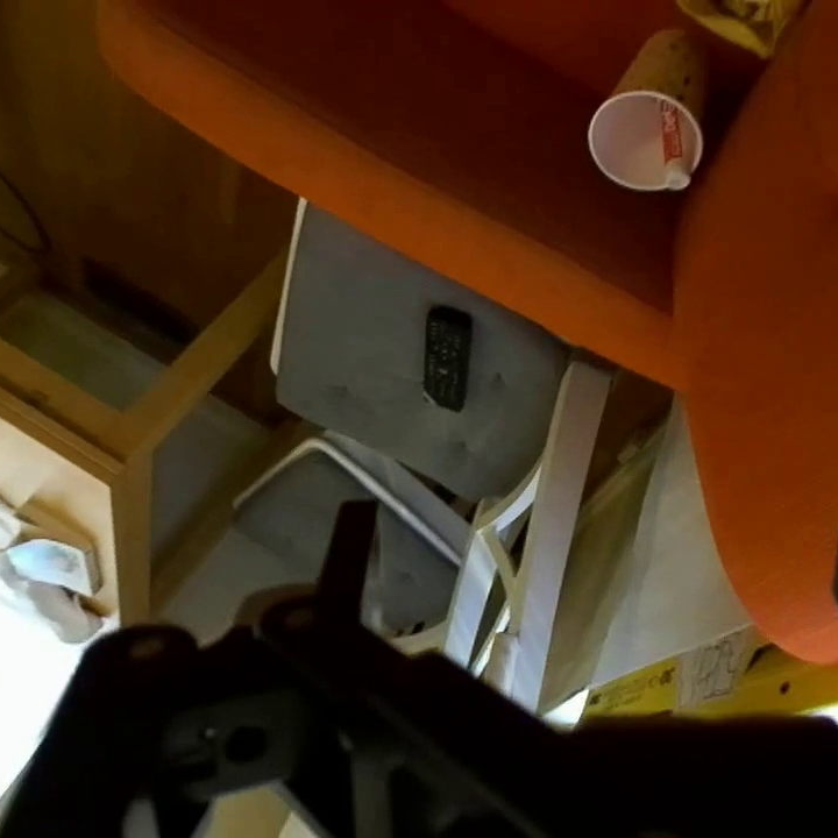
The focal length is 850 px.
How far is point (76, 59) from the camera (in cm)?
178.0
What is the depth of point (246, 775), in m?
0.115
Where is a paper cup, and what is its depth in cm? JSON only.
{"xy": [643, 126], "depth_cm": 67.4}
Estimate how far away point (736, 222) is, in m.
0.590
